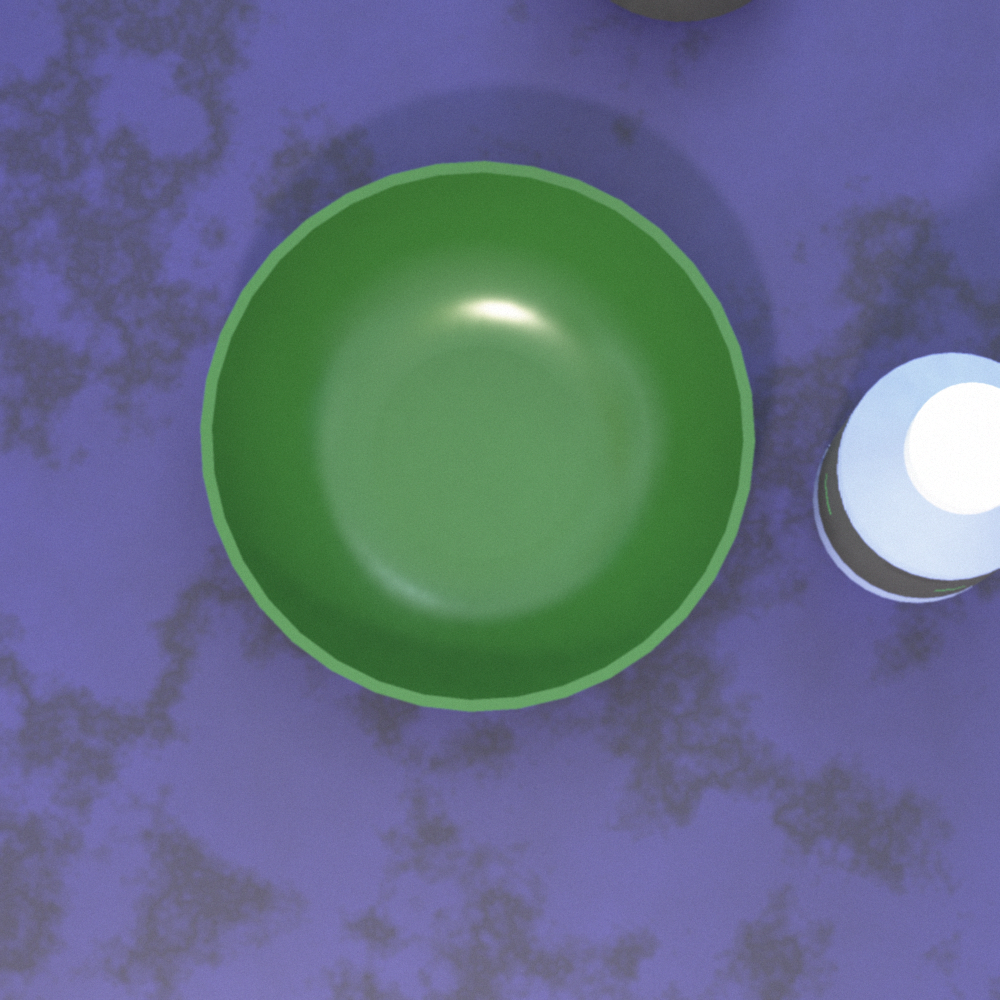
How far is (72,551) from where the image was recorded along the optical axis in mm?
993

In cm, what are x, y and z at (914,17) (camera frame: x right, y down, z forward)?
(11.4, -13.3, 100.8)

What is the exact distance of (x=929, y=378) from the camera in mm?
901

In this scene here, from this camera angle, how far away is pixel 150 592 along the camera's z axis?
992mm

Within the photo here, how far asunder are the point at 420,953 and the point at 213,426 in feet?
0.501

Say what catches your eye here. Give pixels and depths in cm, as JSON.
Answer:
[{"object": "bowl", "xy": [477, 436], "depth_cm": 99.2}]

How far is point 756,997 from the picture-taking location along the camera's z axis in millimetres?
980

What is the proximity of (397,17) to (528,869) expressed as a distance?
0.774 feet

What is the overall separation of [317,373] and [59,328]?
2.88 inches

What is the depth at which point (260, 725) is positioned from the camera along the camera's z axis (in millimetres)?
988

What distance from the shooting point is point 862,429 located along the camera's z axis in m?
0.905

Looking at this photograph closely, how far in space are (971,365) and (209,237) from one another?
22.2 centimetres

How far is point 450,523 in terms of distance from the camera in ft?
3.247

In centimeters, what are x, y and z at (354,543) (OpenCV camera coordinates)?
(-3.9, 1.2, 98.6)

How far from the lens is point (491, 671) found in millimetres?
964
